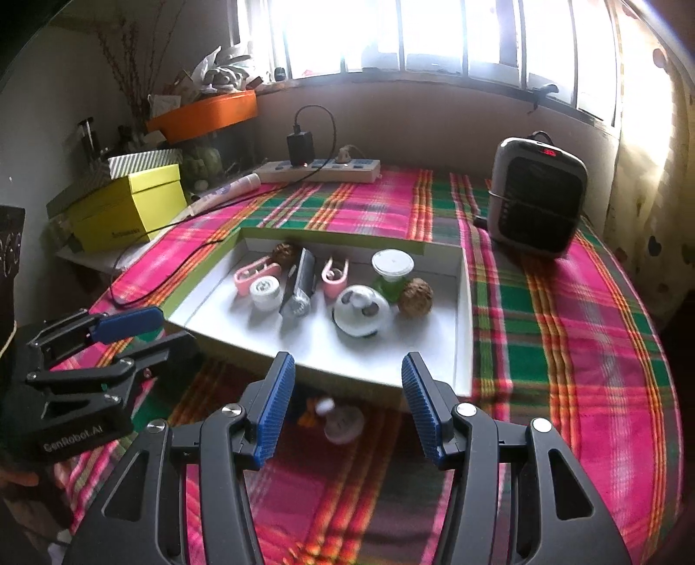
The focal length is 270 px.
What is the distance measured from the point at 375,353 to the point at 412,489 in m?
0.101

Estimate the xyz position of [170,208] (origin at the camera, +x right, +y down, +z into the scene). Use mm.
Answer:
(-344, -163, 424)

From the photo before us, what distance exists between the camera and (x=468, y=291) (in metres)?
0.183

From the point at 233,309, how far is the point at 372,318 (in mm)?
131

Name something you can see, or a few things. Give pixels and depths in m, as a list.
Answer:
- small white bottle (341, 419): 0.141 m

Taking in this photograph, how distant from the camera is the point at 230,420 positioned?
0.069m

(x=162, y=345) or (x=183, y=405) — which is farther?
(x=183, y=405)

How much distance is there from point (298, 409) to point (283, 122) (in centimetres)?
66.4

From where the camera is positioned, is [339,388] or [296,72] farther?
[296,72]

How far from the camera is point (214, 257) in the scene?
0.252 metres

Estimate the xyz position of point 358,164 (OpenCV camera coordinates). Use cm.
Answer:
(2.4, -23.5, 45.8)

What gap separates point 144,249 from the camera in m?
0.360

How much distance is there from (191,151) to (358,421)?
0.646 m

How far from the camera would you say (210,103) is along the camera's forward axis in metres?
0.400

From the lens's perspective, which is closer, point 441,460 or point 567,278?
point 441,460

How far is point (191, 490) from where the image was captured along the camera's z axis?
0.117 metres

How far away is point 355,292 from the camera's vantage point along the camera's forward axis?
20.9 centimetres

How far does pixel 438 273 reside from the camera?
251 millimetres
